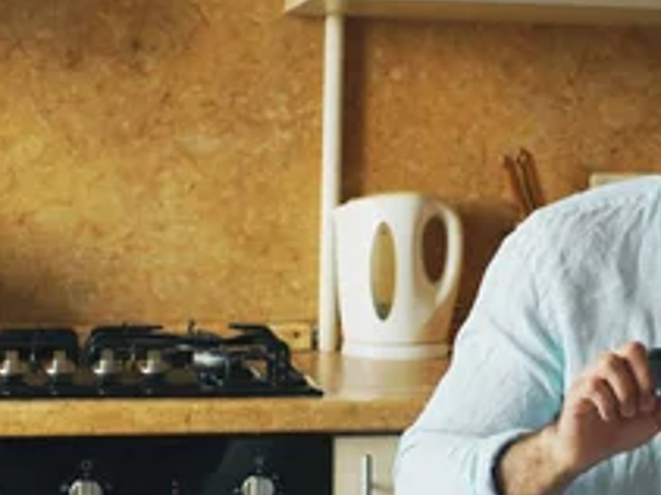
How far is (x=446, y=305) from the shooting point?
2799mm

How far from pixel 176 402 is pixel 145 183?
0.67 m

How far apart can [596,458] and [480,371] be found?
1.02 feet

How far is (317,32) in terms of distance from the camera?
116 inches

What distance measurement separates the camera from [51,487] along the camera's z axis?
2.33 meters

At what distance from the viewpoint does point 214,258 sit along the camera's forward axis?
2953 millimetres

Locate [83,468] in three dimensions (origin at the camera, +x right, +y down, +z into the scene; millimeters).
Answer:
(-294, 264, 2334)

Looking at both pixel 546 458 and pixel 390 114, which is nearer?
pixel 546 458

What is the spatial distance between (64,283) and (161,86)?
0.33 m

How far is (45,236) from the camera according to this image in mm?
2917

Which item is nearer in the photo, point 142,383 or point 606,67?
point 142,383

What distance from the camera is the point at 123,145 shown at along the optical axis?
292 cm

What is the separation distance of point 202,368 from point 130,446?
0.16 metres

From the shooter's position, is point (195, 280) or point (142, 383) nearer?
point (142, 383)

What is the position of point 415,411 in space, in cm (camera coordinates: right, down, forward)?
(10, 20, 236)

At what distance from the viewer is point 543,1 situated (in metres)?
2.66

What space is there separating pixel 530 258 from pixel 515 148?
1.05 meters

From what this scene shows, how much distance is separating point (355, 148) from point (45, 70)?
0.47 m

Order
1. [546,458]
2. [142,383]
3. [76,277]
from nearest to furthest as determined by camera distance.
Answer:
1. [546,458]
2. [142,383]
3. [76,277]

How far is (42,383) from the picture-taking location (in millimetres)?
2424

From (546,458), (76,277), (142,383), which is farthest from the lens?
(76,277)

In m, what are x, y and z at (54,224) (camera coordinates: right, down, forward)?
(-0.41, -0.03, 2.92)

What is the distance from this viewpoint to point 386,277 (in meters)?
2.83
